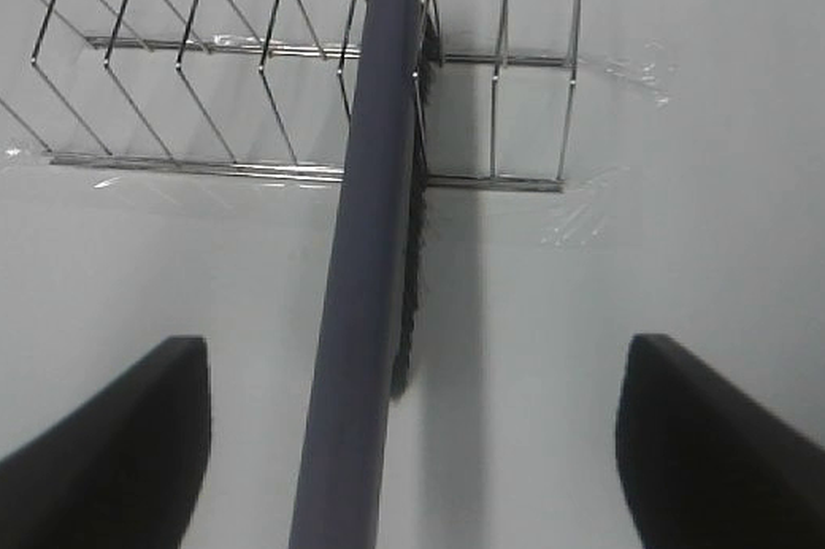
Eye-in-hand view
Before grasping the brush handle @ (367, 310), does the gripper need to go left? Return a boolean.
true

